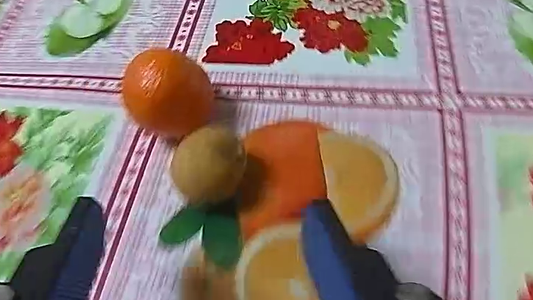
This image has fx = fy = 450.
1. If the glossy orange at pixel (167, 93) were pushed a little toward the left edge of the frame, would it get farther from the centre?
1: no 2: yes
2
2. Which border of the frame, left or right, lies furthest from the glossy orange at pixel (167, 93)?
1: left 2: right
2
